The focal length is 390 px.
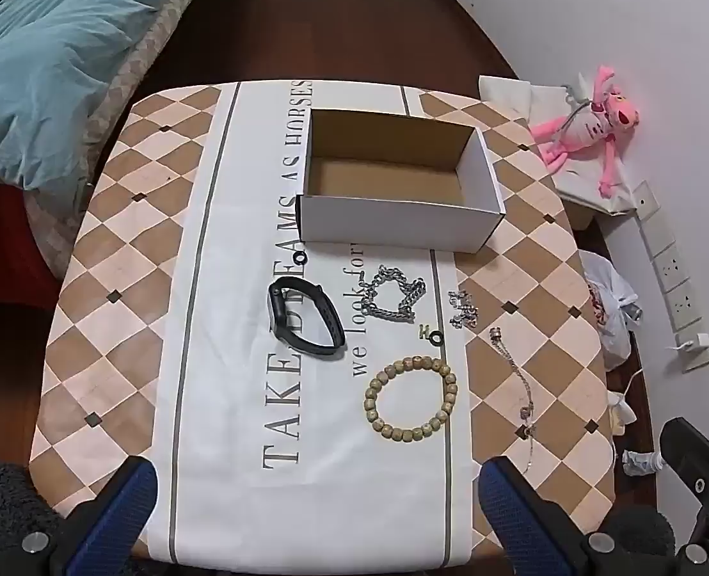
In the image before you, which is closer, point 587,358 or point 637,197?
point 587,358

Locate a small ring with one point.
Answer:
(433, 335)

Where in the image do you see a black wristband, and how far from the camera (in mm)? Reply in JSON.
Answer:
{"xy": [303, 319], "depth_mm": 336}

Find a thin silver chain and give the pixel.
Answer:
(526,410)

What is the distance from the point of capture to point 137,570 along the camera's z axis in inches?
8.50

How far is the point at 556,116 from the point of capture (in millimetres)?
920

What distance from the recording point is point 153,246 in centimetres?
35.3

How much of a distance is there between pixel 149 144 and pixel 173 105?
79 mm

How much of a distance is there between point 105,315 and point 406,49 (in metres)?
1.507

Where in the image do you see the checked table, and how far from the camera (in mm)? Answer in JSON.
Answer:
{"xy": [107, 267], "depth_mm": 338}

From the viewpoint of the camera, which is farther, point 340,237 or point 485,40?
point 485,40

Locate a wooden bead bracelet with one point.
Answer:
[411, 397]

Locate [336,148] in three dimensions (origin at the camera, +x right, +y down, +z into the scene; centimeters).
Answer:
(-1.7, -15.3, 41.1)

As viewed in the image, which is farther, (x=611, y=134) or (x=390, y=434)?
(x=611, y=134)

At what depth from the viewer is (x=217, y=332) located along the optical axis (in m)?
0.322

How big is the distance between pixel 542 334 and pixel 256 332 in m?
0.273

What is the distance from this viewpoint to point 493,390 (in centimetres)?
32.7

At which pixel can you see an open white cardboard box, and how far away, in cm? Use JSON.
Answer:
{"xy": [398, 216], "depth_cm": 33.4}

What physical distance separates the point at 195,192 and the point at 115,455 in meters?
0.273

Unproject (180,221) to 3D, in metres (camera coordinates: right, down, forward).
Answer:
(-0.174, -0.073, 0.369)

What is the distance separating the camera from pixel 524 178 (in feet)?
1.486

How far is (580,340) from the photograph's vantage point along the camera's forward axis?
1.179 feet

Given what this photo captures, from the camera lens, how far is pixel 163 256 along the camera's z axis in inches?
13.75
